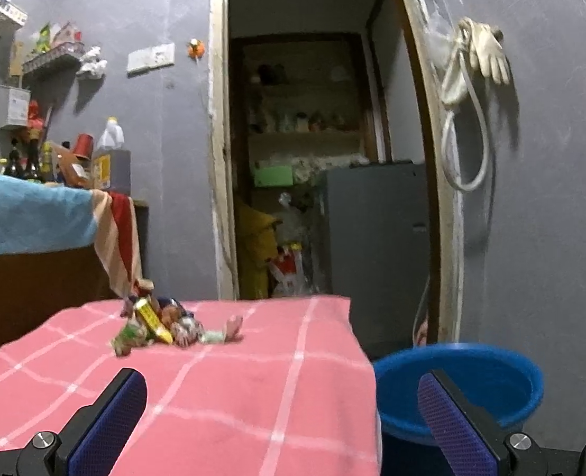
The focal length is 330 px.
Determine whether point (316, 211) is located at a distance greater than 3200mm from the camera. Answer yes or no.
No.
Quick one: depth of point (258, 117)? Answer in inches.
85.0in.
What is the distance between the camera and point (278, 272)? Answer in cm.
184.1cm.
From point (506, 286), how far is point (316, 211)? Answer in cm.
98.2cm.
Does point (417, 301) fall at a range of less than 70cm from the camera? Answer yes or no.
No.
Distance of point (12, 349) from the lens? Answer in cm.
27.6cm.
